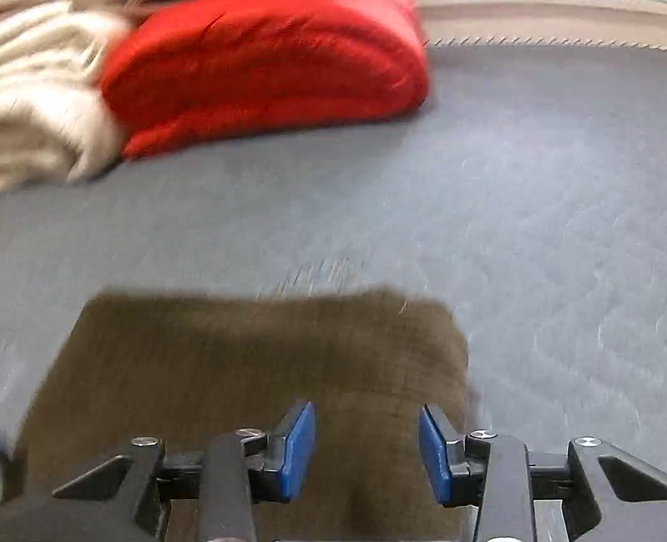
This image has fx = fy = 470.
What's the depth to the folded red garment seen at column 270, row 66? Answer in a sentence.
From where the picture was taken, the folded red garment seen at column 270, row 66 is about 702mm away.
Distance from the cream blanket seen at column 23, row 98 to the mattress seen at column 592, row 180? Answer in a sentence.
The mattress seen at column 592, row 180 and the cream blanket seen at column 23, row 98 sit about 1001mm from each other.
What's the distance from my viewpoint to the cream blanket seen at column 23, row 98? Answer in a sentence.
The camera sees the cream blanket seen at column 23, row 98 at a depth of 765mm.
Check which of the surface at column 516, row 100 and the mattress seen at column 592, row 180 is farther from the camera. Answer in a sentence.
Of the pair the surface at column 516, row 100 and the mattress seen at column 592, row 180, the one farther out is the surface at column 516, row 100.
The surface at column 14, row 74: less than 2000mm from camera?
Yes.
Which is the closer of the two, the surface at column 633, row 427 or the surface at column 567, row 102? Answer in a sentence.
Comparing the surface at column 633, row 427 and the surface at column 567, row 102, the smaller distance from the camera belongs to the surface at column 633, row 427.
